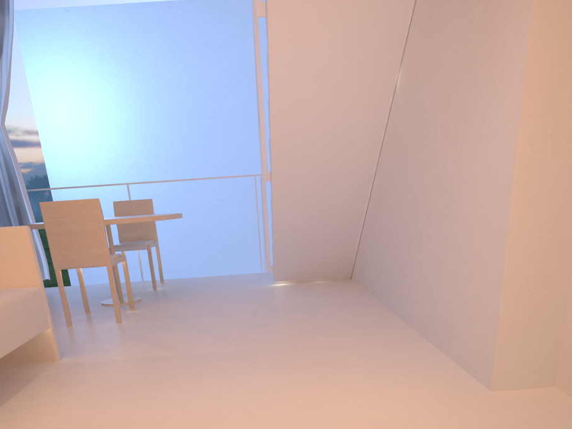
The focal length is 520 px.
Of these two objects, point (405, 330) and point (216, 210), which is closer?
point (405, 330)

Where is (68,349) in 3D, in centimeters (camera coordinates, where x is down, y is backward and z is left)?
(37, -148, 64)

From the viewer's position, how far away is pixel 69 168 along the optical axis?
348 inches

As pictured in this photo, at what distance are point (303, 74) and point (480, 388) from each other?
1.03 meters

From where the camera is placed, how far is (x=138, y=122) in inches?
349

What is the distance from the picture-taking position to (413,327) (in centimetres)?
149

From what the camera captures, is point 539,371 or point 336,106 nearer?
point 539,371

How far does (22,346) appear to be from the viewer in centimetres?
134

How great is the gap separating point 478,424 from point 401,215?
2.94 feet

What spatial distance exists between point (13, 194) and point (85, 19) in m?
6.77

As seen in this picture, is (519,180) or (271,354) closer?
(519,180)

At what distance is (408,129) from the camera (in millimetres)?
1593

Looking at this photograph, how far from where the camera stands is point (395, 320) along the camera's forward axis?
1602mm

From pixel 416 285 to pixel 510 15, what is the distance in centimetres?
66

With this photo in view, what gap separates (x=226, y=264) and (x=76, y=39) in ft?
12.2

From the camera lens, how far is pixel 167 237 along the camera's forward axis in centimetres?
893

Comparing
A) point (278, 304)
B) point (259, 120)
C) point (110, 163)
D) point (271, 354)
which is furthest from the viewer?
point (110, 163)

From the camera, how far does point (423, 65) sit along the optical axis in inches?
58.1

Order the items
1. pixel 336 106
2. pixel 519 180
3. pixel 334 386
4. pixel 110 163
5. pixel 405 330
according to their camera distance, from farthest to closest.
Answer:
pixel 110 163 → pixel 336 106 → pixel 405 330 → pixel 334 386 → pixel 519 180

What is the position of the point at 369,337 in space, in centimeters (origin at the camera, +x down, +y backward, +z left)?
(32, -142, -23)

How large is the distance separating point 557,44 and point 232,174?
26.7ft

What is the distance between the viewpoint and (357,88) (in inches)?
68.0

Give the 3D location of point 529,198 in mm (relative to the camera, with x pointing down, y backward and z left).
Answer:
(-21, -951, -410)
